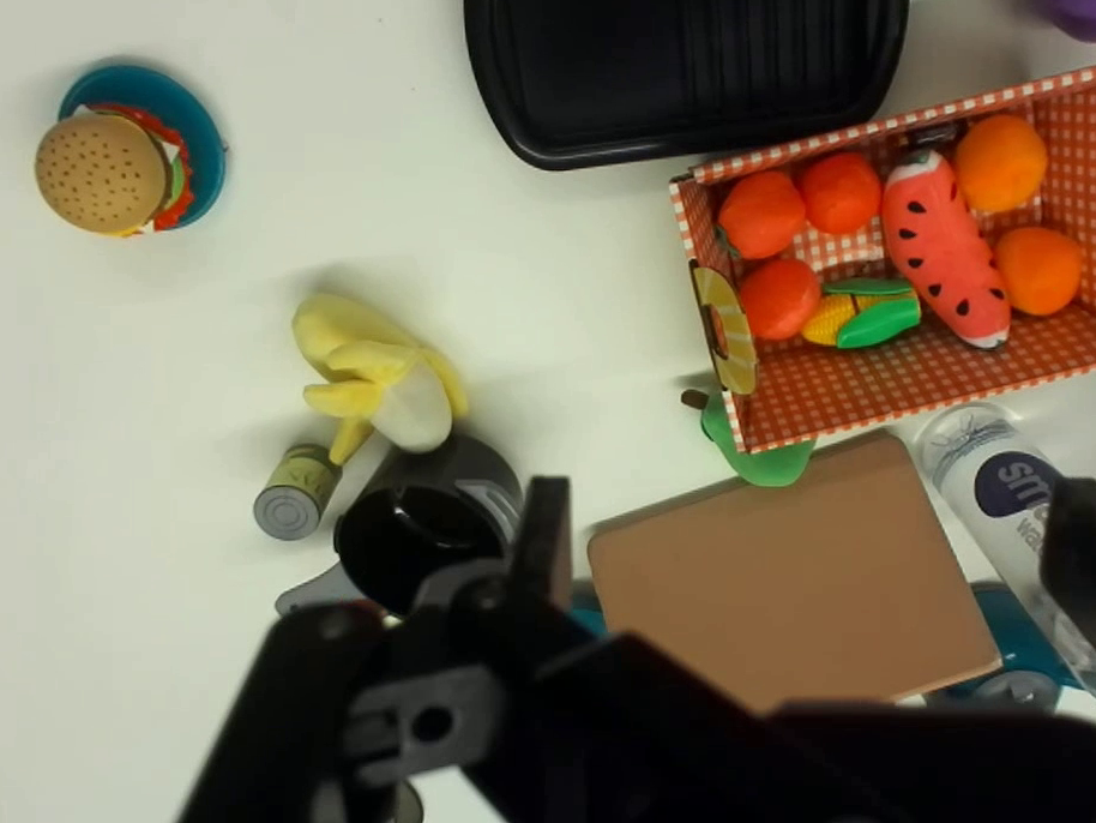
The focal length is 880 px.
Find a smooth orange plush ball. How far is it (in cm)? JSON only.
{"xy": [1000, 150], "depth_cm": 53.3}
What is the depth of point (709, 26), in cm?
53.2
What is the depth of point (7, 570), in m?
0.67
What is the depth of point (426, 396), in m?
0.58
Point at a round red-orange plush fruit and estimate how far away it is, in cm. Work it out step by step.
Location: (782, 288)
Opposite edges: (767, 261), (796, 334)
Size in the image = sqrt((796 - 767)**2 + (334 - 261)**2) = 79 px
Actual size ~ 5.1 cm
Depth = focal length * actual size / size in the image = 880 * 5.1 / 79 = 56.8 cm
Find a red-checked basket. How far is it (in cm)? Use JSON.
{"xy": [825, 390], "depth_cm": 57.4}
